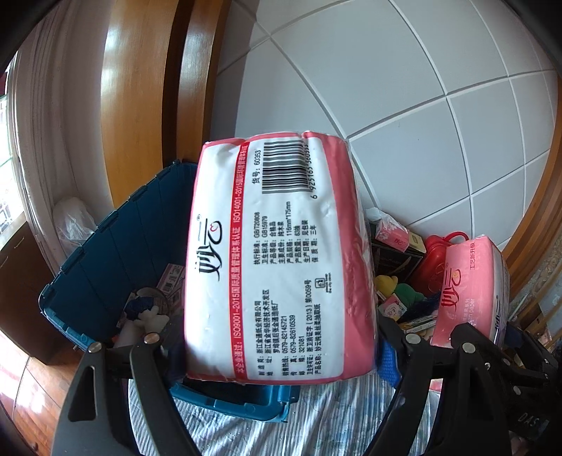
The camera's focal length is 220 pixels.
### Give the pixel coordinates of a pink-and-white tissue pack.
(278, 260)

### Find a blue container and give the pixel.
(105, 253)

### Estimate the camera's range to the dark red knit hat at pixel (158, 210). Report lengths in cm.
can't see any dark red knit hat

